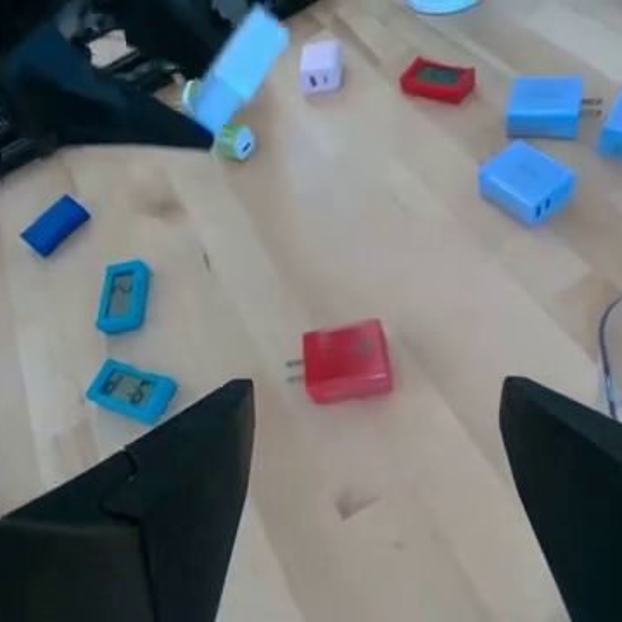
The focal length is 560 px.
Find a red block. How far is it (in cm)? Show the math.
Pixel: (342, 365)
Endpoints: (303, 371), (388, 355)
Apparent span = √((388 − 303)² + (371 − 355)²) = 86 px
True span ≈ 5.8 cm
Distance = focal length × true span / apparent span = 560 × 5.8 / 86 = 37.8 cm
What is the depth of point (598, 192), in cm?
42.4
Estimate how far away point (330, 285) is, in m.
0.444
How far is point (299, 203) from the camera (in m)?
0.501
